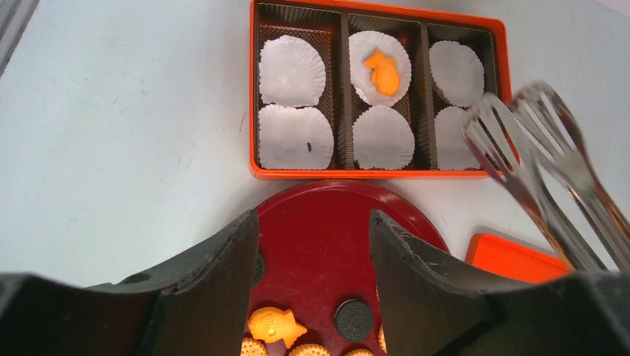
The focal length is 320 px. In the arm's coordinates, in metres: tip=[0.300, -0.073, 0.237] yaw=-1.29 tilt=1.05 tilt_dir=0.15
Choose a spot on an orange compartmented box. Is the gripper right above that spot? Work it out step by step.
Orange compartmented box: pixel (379, 176)
Where the gripper would land: (272, 223)
Error right in the image ≈ 0.112 m
Error up in the image ≈ 0.051 m
Image right, in the arm's axes = (cos(yaw), sin(yaw)) = (cos(-1.29), sin(-1.29)) = (0.277, -0.961)
Image up, in the arm's axes = (-sin(yaw), cos(yaw)) = (0.961, 0.277)
Move = error right · image right + error up · image up = 0.112 · (0.277, -0.961) + 0.051 · (0.961, 0.277) = (0.080, -0.094) m
Target = tip + move = (0.300, -0.073) + (0.080, -0.094) = (0.380, -0.167) m
Length of the move = √(0.080² + (-0.094)²) = 0.123 m
Lined up (within 0.02 m)? 0.123 ≥ 0.02, so no
